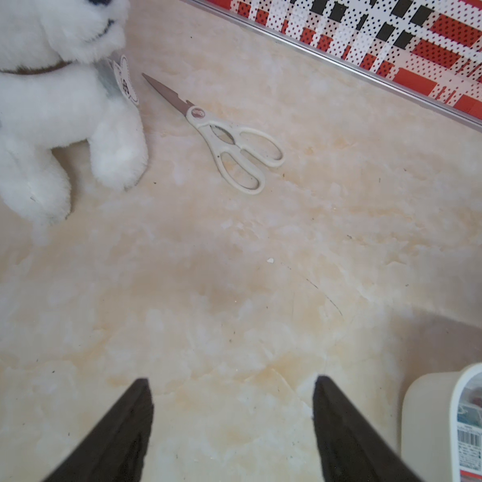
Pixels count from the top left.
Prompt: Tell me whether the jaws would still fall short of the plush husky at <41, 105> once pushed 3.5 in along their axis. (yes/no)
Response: yes

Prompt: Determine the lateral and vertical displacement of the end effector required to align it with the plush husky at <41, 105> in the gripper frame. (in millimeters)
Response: You'd move 125 mm to the left and 81 mm up.

